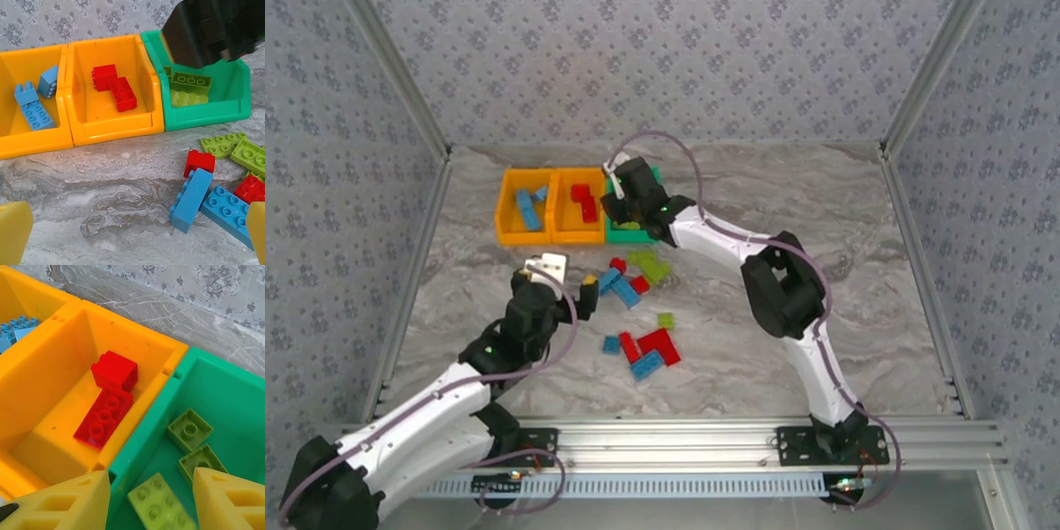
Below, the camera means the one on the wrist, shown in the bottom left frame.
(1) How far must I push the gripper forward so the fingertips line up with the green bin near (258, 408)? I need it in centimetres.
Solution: 8.7
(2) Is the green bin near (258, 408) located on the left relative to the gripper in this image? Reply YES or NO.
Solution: NO
